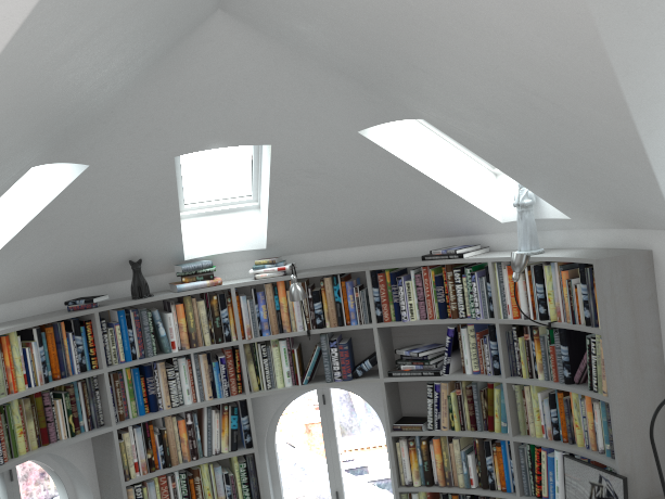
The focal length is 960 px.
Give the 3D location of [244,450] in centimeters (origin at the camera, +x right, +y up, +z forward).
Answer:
(-60, -139, 663)

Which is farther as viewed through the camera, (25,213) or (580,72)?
(25,213)

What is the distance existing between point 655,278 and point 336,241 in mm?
2339

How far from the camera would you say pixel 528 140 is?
4477 mm

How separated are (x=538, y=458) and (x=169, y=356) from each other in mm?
2489

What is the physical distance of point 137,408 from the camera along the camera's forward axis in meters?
6.42

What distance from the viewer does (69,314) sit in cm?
605

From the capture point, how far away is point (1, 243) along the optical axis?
5412mm

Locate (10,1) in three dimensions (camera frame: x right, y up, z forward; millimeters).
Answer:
(-713, 549, 2149)

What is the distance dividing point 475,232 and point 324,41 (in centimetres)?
241

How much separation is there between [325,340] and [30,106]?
3665 mm

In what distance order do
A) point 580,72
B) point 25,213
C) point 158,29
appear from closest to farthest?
point 580,72
point 158,29
point 25,213

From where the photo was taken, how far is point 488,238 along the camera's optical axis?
6.39 m

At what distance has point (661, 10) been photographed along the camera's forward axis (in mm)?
2755

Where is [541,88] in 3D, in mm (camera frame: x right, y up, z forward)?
(784, 603, 3589)

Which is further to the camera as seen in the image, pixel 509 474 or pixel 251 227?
pixel 251 227

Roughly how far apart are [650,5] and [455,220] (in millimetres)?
3627

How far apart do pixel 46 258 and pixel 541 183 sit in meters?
2.99

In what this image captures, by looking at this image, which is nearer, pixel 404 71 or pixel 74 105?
pixel 74 105

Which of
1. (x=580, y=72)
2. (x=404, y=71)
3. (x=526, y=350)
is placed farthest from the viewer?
(x=526, y=350)

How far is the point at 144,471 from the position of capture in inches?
251

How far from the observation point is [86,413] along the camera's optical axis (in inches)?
243

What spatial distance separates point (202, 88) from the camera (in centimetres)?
515
